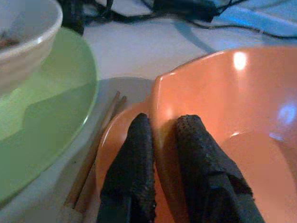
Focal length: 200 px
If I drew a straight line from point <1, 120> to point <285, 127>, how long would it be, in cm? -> 23.5 cm
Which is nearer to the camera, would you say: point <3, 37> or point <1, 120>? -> Point <1, 120>
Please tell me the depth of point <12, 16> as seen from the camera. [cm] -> 17.8 cm
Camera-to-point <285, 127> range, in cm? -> 16.4 cm
